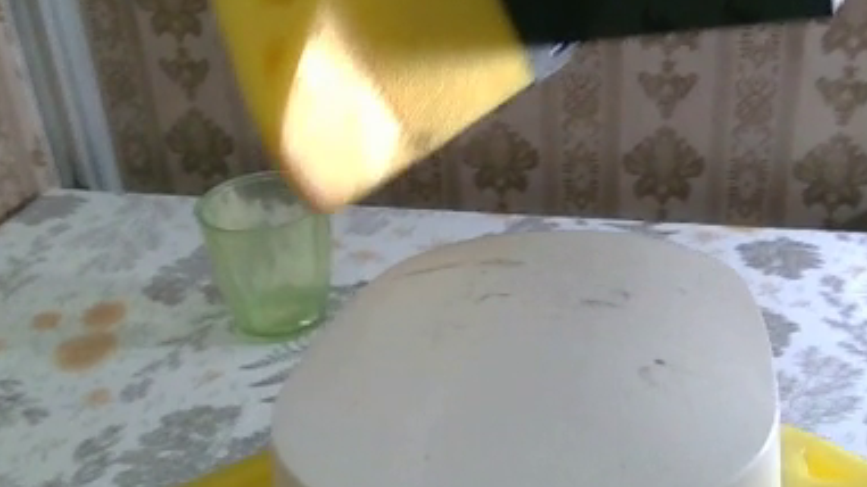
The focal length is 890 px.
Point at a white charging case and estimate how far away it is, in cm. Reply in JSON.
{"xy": [529, 431], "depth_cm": 6.1}
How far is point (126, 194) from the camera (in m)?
0.778
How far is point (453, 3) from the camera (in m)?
0.139
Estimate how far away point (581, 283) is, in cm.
8.4
